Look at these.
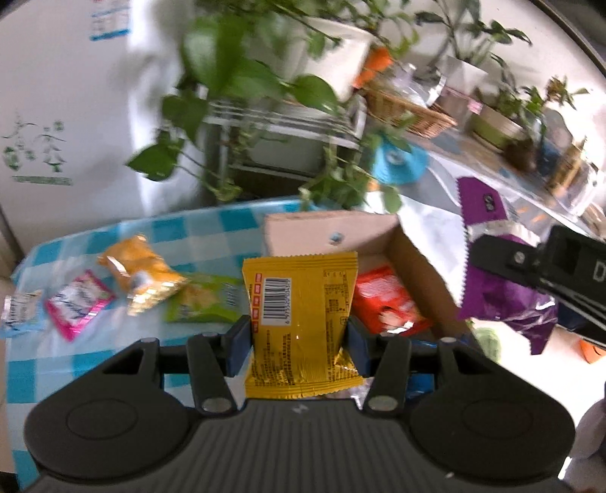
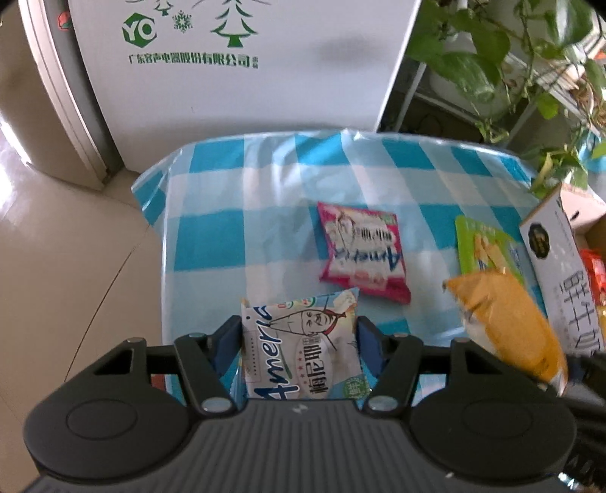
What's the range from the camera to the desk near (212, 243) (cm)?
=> about 21.3 centimetres
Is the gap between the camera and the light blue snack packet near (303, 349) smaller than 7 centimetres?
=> no
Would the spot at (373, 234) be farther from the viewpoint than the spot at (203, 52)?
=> no
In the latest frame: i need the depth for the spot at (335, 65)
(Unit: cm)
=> about 25.1 centimetres
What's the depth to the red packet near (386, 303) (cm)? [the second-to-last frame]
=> about 30.0 centimetres
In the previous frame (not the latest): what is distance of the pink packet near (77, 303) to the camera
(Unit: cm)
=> about 25.2 centimetres
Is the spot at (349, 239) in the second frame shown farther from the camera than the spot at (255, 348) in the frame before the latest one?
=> yes
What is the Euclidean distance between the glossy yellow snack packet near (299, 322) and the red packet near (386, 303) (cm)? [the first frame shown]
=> about 18.7 centimetres
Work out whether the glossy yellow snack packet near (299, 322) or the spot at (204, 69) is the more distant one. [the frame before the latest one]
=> the spot at (204, 69)
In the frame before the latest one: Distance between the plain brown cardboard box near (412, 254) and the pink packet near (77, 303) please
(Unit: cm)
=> about 42.5 centimetres
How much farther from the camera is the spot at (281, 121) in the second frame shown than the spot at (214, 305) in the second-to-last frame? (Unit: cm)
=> 4.4 centimetres
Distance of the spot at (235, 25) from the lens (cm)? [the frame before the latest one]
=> about 19.7 centimetres
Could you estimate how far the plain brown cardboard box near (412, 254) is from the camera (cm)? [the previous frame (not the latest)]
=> about 35.3 centimetres
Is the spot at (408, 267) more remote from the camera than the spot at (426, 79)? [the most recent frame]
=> no
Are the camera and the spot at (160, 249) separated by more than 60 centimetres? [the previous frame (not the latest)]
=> no
